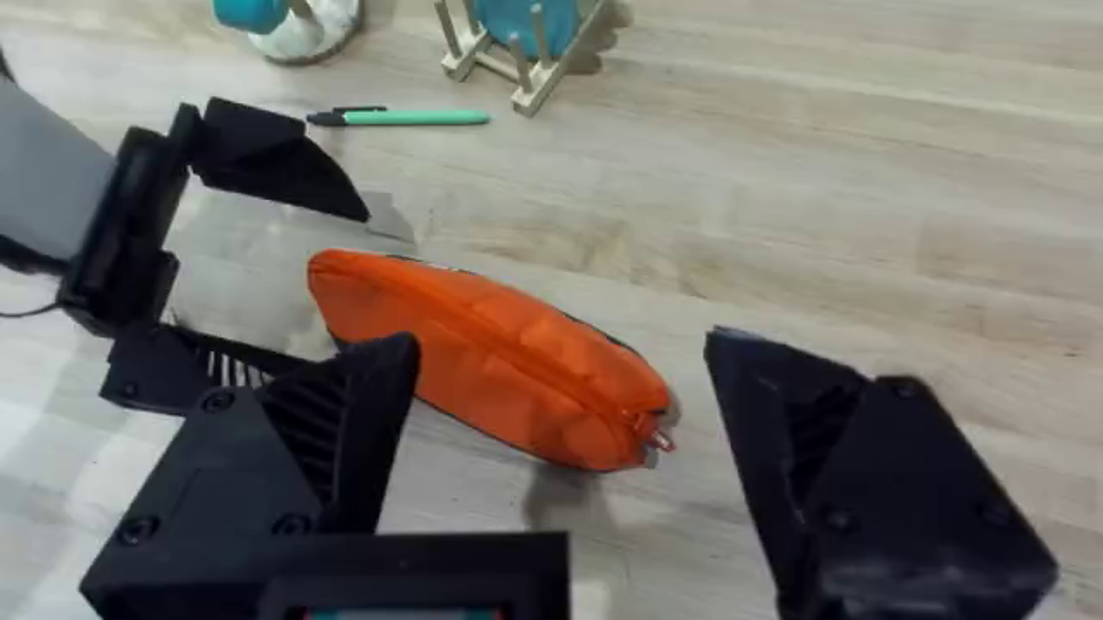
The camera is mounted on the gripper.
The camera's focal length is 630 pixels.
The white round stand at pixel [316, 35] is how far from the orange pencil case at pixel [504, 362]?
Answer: 358 mm.
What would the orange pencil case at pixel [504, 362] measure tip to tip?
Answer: 237 mm.
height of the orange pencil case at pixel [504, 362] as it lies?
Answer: 96 mm.
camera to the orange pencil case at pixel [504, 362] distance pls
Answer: 339 mm.
